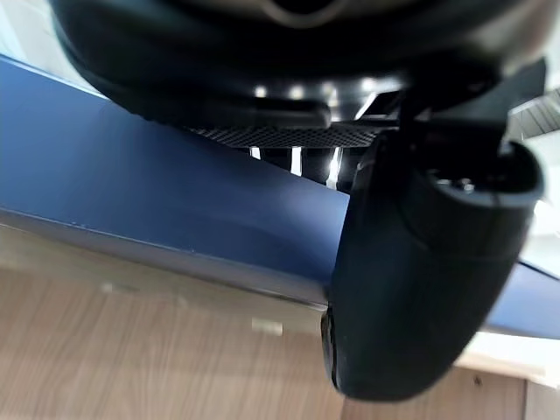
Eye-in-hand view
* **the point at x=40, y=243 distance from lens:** 3.0 in.
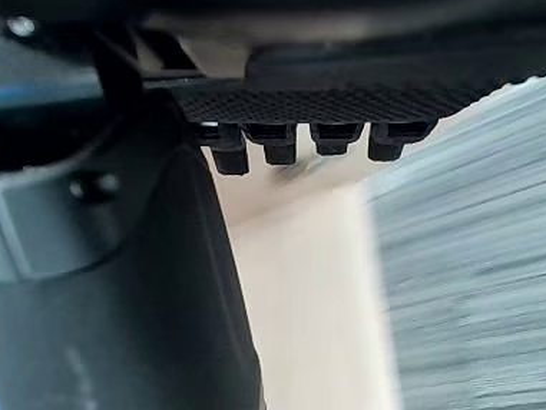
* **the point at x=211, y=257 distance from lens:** 2.7 in.
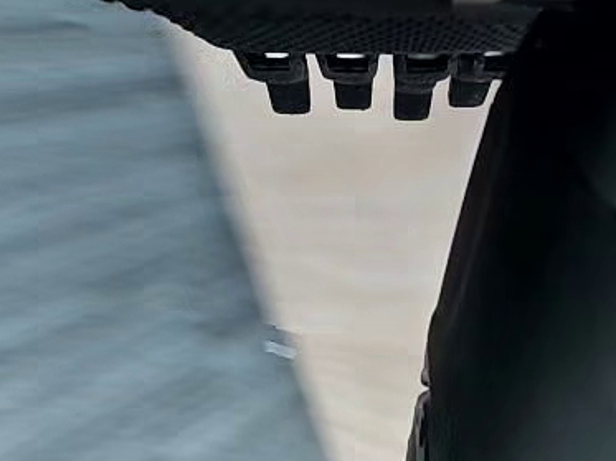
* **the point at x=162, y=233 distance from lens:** 26.5 in.
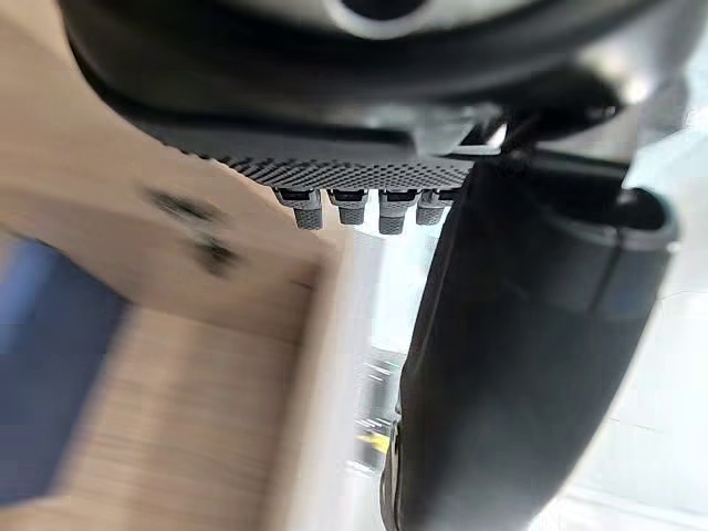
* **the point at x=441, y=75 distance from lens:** 1.7 in.
